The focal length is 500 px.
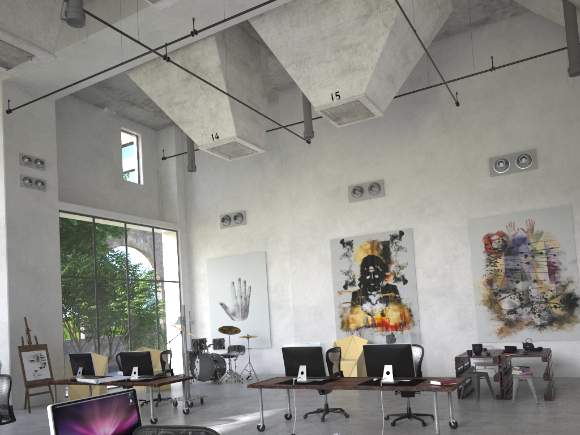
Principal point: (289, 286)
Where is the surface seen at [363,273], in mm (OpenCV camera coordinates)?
(2003, -366, 13582)

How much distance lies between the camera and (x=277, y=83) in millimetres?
14541

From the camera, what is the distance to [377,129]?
44.3ft

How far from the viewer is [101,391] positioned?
12.6 metres

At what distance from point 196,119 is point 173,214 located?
6.07 meters

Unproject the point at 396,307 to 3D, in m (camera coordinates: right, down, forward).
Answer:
(2.80, 0.54, 13.12)

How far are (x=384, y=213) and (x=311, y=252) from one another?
2409 millimetres

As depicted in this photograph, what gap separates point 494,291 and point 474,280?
1.72 feet

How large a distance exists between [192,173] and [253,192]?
8.84 feet

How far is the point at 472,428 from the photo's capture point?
7.06 m

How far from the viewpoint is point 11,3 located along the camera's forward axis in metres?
6.87

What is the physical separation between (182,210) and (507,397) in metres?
12.1

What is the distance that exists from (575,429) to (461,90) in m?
8.92

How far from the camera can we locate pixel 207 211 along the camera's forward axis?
16.9m

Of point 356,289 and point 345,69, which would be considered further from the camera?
point 356,289

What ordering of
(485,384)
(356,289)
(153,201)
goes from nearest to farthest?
(485,384)
(356,289)
(153,201)

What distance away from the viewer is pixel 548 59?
11.5m

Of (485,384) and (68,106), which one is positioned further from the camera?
(68,106)

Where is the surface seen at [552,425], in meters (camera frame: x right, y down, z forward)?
(3.68, 1.94, 6.97)

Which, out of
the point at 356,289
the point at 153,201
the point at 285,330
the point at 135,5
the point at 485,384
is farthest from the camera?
the point at 153,201

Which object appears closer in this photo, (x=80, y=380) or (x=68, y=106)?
(x=80, y=380)

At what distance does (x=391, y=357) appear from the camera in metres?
6.99

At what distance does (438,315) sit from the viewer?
1259 cm
